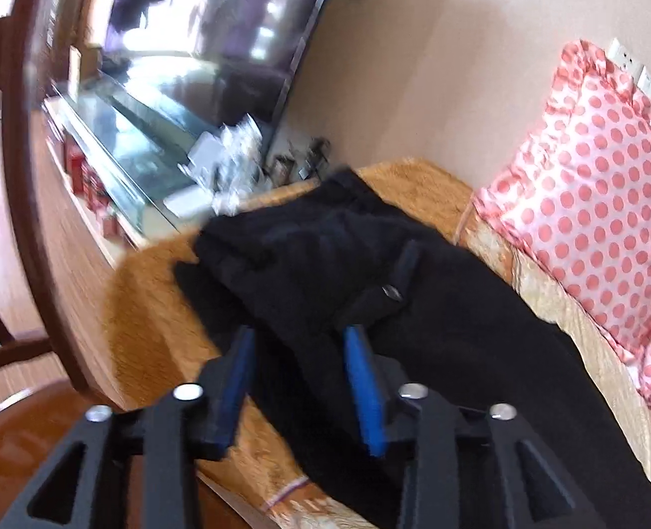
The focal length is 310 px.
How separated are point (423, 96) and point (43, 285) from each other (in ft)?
2.386

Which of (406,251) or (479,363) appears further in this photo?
(406,251)

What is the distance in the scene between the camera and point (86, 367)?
331 mm

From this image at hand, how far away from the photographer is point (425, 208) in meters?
0.374

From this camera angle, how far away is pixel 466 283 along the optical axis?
227 mm

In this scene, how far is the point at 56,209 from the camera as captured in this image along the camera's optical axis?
91.6 cm

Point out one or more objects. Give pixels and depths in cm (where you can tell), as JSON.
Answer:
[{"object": "pink-and-white polka-dot satin pillow", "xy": [602, 202]}, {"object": "golden-tan patterned bedspread", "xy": [143, 322], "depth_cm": 18.4}]

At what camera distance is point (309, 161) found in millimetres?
711

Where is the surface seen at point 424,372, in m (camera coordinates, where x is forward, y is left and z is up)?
(0.152, -0.053, -0.057)

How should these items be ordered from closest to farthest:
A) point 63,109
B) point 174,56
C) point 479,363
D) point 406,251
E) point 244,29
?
point 479,363 < point 406,251 < point 244,29 < point 174,56 < point 63,109

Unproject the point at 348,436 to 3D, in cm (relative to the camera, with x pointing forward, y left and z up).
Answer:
(11.4, -1.1, -7.1)

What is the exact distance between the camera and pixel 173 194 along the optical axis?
62.4 centimetres

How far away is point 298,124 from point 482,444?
2.641 feet

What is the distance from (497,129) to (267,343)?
0.614m

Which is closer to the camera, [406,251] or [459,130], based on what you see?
[406,251]

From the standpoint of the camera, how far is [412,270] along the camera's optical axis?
8.14 inches

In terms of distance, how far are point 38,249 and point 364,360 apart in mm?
334

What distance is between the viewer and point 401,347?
0.156 m
